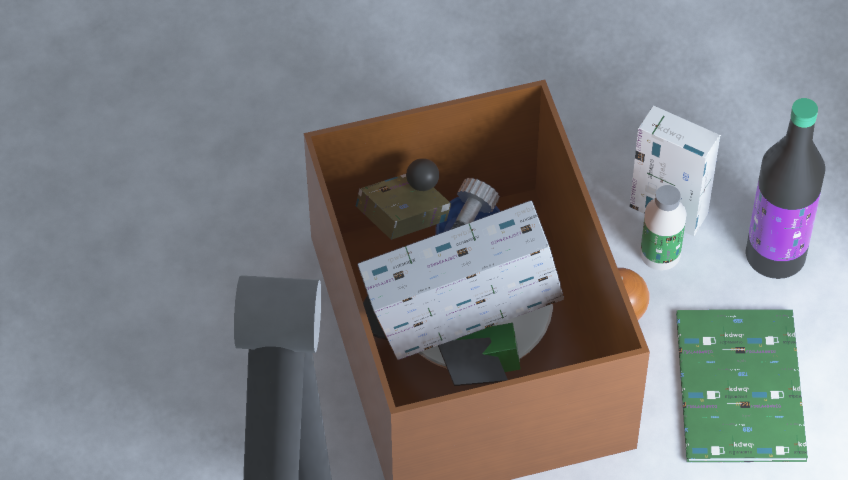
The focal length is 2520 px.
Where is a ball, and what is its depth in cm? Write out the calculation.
Location: (422, 174)
Edge pixels: (406, 174), (438, 174)
Span in pixels = 438 − 406 = 32 px
Real span ≈ 3.8 cm
Depth = focal length × real span ÷ span in pixels = 2520 × 3.8 ÷ 32 = 299.2 cm
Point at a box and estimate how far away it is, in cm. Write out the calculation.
Location: (401, 206)
Edge pixels: (367, 216), (438, 193)
Span in pixels = √((438 − 367)² + (216 − 193)²) = 75 px
Real span ≈ 9.3 cm
Depth = focal length × real span ÷ span in pixels = 2520 × 9.3 ÷ 75 = 312.5 cm
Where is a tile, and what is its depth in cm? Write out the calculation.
Location: (471, 362)
Edge pixels: (445, 364), (498, 359)
Span in pixels = √((498 − 445)² + (364 − 359)²) = 53 px
Real span ≈ 6.6 cm
Depth = focal length × real span ÷ span in pixels = 2520 × 6.6 ÷ 53 = 313.8 cm
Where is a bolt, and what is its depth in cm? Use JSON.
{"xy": [475, 200], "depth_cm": 303.9}
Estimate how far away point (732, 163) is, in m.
3.23
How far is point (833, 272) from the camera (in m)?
3.14
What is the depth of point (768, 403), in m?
3.02
